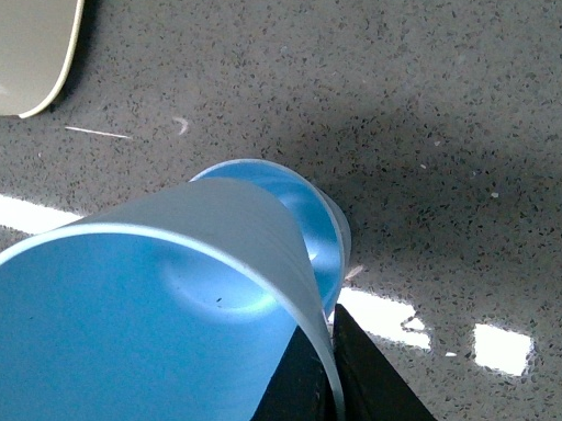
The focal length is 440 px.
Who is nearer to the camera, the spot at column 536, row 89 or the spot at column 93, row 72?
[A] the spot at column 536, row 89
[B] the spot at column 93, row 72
[A]
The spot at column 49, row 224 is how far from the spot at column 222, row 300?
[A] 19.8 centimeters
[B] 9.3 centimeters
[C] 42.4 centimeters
[A]
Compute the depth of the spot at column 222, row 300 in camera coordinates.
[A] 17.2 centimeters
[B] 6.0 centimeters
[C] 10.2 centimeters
[A]
